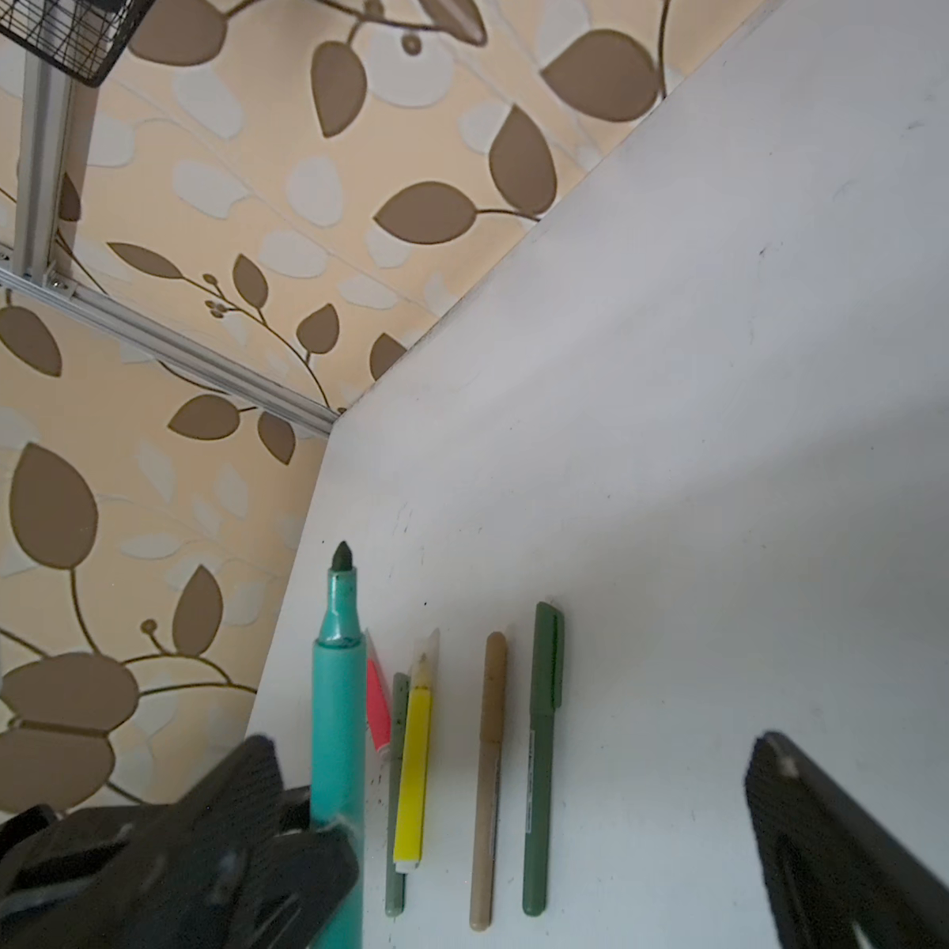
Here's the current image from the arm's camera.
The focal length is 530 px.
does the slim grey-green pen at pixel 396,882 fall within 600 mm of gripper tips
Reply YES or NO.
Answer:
YES
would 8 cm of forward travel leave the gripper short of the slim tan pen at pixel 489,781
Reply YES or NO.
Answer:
YES
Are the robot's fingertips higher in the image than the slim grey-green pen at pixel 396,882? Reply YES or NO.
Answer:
YES
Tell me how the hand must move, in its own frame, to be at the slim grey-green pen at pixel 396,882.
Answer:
Left 0.070 m; down 0.274 m; forward 0.123 m
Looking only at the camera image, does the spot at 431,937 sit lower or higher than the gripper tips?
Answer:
Lower
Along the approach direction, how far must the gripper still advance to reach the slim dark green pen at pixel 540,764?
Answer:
Roughly 0.120 m
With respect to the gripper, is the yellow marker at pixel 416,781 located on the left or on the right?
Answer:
Left
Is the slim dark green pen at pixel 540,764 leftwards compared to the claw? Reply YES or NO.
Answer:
NO
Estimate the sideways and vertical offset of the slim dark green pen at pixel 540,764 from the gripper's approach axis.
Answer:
Right 0.016 m; down 0.166 m
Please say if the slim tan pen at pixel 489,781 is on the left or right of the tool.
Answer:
Left
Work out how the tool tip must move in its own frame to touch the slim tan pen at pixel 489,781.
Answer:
Left 0.011 m; down 0.198 m; forward 0.133 m
